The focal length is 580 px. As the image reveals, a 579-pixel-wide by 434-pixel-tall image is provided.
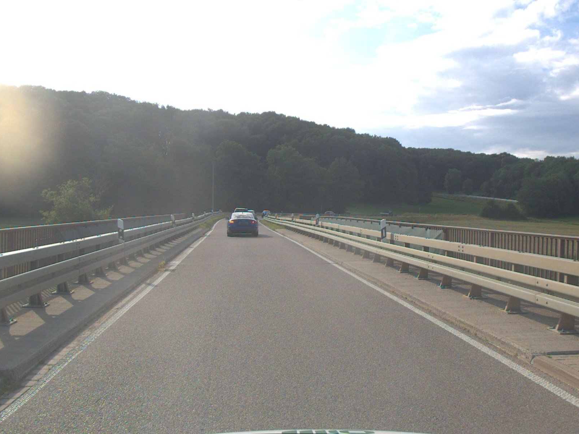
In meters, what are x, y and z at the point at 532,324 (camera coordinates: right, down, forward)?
(2.85, 1.20, 6.83)

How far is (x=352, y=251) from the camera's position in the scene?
1791 cm

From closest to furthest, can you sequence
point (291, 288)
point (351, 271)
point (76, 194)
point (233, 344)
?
1. point (233, 344)
2. point (291, 288)
3. point (351, 271)
4. point (76, 194)

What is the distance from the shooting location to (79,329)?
23.8 ft

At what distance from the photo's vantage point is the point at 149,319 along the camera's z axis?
7.88m

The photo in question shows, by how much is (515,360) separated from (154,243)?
16425mm

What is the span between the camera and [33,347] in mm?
5961

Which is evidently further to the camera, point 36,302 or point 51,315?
point 36,302

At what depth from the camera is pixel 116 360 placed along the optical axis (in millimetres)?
5815

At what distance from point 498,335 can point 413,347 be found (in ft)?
3.93

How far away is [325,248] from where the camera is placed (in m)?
20.0

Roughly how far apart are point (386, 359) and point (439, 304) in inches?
127

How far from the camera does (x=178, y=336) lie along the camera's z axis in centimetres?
676

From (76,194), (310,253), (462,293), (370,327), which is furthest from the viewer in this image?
(76,194)

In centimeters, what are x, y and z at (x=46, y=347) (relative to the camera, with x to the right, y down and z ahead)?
(-254, 129, 614)

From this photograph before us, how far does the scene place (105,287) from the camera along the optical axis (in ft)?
33.3

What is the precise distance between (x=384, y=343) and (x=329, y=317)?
1510 millimetres

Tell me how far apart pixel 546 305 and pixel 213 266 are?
876 centimetres

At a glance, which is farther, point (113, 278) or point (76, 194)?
point (76, 194)

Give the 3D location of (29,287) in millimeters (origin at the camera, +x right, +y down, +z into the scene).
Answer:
(-3257, 845, 7361)

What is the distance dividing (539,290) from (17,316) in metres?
6.42

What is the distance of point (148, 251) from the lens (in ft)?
59.6

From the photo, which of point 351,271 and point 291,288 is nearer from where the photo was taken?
point 291,288
